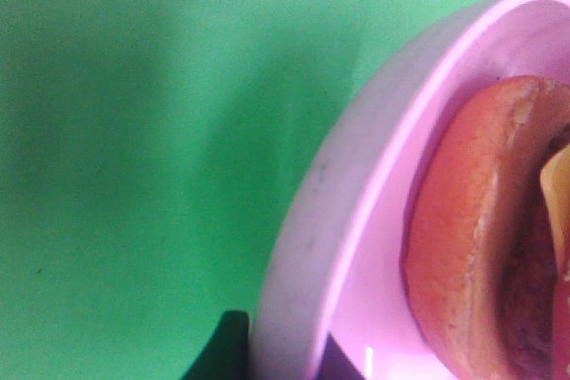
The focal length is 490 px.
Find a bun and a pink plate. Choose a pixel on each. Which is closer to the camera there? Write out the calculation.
Bun: pixel (488, 160), depth ≈ 13.5 cm
Pink plate: pixel (334, 275), depth ≈ 8.1 cm
Comparison: 8.1 < 13.5
Closer to the camera: pink plate
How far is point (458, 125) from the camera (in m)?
0.146
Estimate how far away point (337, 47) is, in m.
0.214
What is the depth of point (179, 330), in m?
0.195
